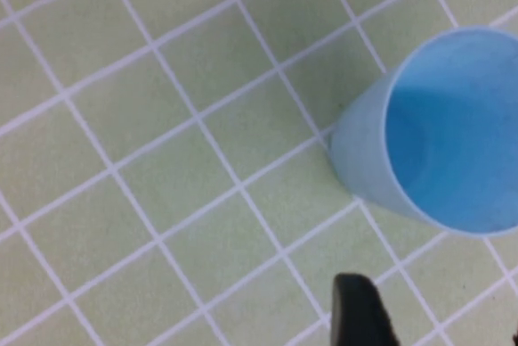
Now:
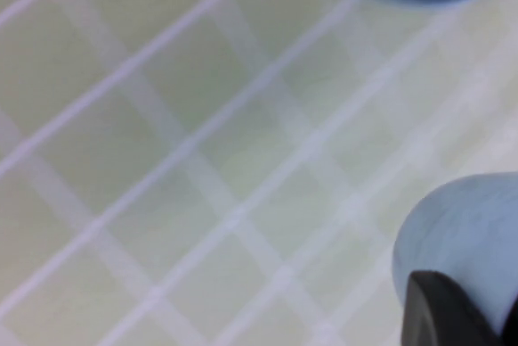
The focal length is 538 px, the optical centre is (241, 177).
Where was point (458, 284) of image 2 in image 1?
on the gripper
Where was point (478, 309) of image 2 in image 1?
on the gripper
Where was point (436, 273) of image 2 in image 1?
on the gripper
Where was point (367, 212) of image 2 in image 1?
out of view
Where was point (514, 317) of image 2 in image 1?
on the gripper
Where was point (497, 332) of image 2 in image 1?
on the gripper
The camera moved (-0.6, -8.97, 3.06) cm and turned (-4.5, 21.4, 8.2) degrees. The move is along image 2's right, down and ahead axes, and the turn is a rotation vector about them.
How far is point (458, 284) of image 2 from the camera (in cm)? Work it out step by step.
Match in image 1: it moves with the camera, so can't triangulate
Depth ≈ 10.5 cm
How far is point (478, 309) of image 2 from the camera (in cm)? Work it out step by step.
Match in image 1: it moves with the camera, so can't triangulate
Depth ≈ 9.4 cm
